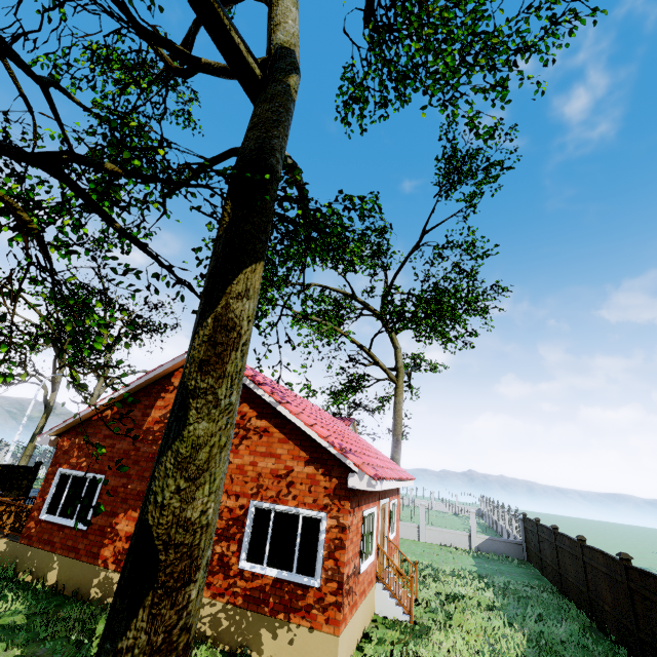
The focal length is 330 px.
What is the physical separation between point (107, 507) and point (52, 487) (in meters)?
2.42

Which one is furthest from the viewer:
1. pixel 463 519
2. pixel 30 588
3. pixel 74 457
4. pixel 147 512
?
pixel 463 519

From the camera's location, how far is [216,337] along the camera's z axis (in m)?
3.75

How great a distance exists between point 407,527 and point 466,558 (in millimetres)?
4713

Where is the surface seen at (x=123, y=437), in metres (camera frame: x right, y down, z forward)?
(-6.33, 3.38, 10.16)

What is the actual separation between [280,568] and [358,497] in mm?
2346

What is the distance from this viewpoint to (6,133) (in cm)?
631

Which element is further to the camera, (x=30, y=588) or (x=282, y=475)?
(x=30, y=588)

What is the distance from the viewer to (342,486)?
7.68 meters

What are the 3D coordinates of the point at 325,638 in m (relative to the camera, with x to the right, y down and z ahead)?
(-0.05, 6.24, 6.62)

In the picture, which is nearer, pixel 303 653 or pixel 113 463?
pixel 303 653

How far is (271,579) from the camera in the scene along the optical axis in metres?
7.35

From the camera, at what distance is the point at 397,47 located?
34.8ft

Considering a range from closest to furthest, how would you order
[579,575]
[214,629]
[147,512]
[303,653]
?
[147,512] < [303,653] < [214,629] < [579,575]

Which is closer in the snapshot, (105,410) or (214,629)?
(214,629)

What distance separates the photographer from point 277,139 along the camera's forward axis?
195 inches

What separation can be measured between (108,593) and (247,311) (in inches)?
369

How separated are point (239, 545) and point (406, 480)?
23.9ft

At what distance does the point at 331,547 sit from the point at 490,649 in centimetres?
497

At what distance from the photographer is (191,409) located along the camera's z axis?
350 cm

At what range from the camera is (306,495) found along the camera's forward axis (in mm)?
7836

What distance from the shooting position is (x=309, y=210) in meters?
4.66

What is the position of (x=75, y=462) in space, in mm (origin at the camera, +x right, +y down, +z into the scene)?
(-7974, 4221, 10352)
